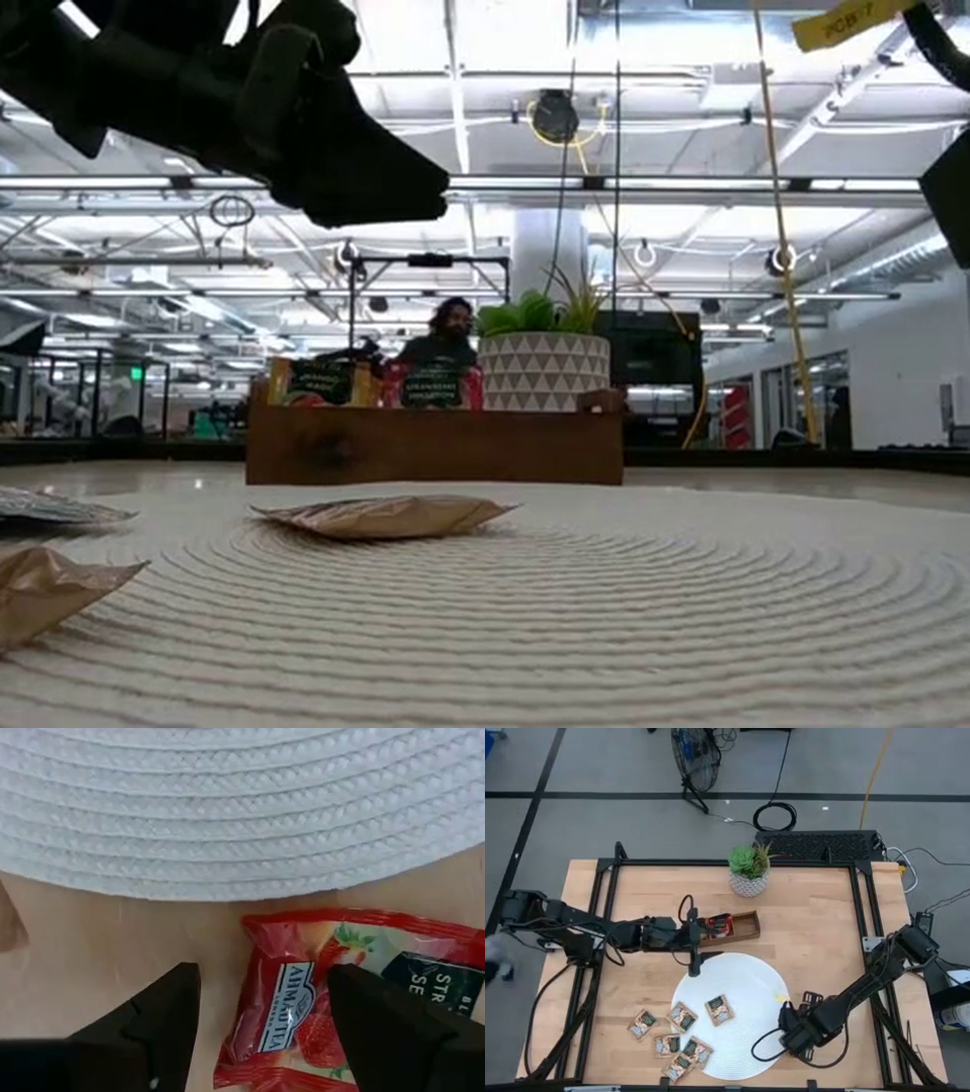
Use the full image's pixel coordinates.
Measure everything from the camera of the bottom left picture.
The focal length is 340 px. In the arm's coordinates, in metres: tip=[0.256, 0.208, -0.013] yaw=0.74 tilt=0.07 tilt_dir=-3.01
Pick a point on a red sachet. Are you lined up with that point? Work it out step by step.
Red sachet: pixel (314, 1034)
Spot straight below the gripper: (265, 969)
Error right in the picture: about 0.014 m
Error up in the picture: about -0.013 m
Picture right, in the arm's axes = (cos(yaw), sin(yaw)) = (cos(0.74), sin(0.74)) = (0.738, 0.674)
Picture up, in the arm's axes = (-sin(yaw), cos(yaw)) = (-0.674, 0.738)
Move = error right * picture right + error up * picture up = 0.014 * (0.738, 0.674) + (-0.013) * (-0.674, 0.738) = (0.019, 0.000) m
Goal = tip + move = (0.256, 0.208) + (0.019, 0.000) = (0.275, 0.208) m
Length of the move = sqrt(0.019^2 + 0.000^2) = 0.019 m
Lined up (within 0.02 m)? 0.019 < 0.02, so yes
